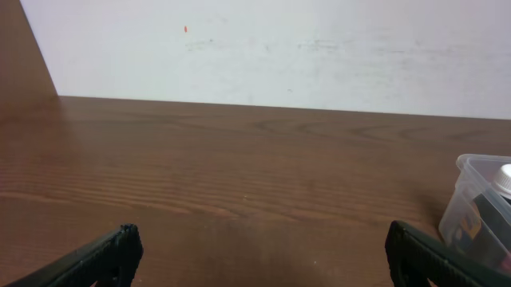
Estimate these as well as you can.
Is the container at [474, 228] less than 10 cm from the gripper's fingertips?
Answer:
No.
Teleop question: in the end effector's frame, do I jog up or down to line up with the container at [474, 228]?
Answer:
Down.
